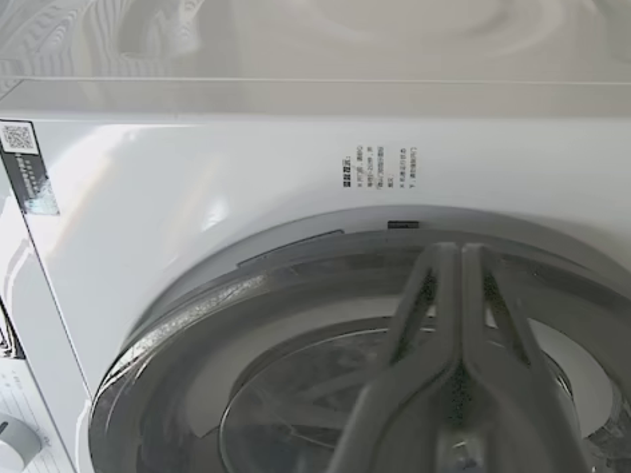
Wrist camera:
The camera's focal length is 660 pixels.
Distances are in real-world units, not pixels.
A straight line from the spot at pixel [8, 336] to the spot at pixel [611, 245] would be 16.4 inches long.
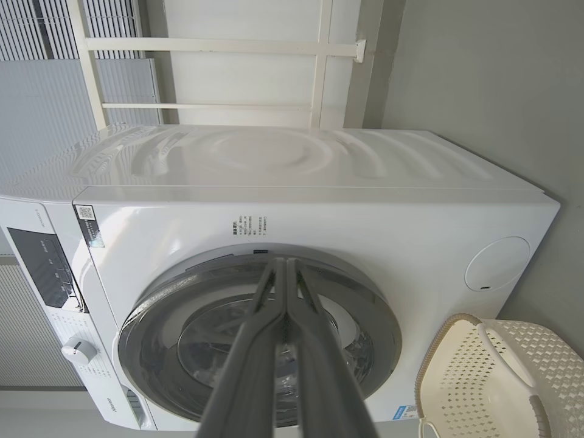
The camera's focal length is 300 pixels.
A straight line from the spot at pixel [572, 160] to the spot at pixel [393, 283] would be 12.3 inches long.
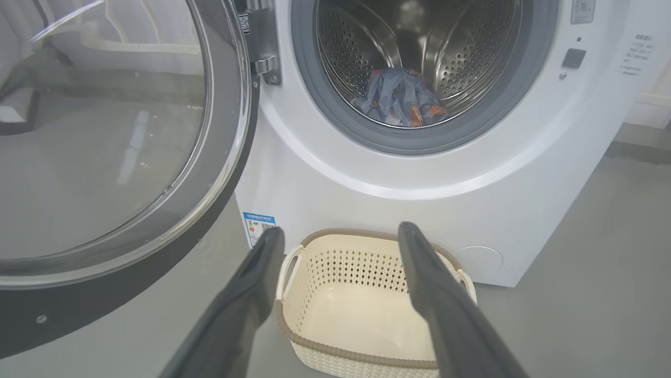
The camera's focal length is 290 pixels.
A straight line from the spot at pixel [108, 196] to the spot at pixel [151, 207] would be 1.5 inches long.
